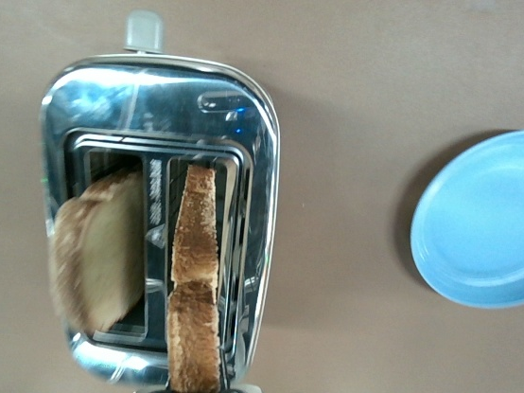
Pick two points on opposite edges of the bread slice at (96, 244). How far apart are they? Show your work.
True span: about 9.6 cm
Edge pixels: (96, 182), (98, 330)
Apparent span = sqrt((98 - 96)^2 + (330 - 182)^2) = 148 px
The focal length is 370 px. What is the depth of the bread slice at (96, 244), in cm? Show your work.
Depth = focal length * true span / apparent span = 370 * 9.6 / 148 = 24.0 cm
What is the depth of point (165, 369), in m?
0.29
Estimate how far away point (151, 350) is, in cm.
28.2
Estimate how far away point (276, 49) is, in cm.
35.8
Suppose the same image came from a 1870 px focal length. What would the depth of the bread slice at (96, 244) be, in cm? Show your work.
Depth = focal length * true span / apparent span = 1870 * 9.6 / 148 = 121.3 cm
